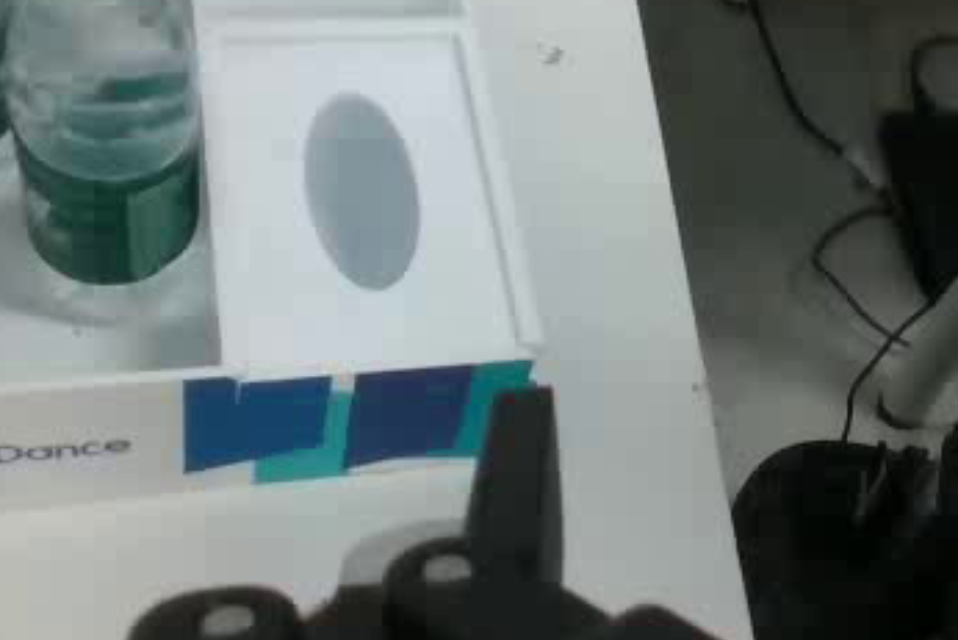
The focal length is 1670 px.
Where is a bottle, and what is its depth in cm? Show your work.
Location: (103, 109)
Edges: (12, 111), (193, 92)
Span in pixels = sqrt((193 - 12)**2 + (111 - 92)**2) = 182 px
True span ~ 5.8 cm
Distance = focal length * true span / span in pixels = 1670 * 5.8 / 182 = 53.2 cm
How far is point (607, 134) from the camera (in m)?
0.765
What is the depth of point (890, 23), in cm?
209.0
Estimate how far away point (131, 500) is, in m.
0.605
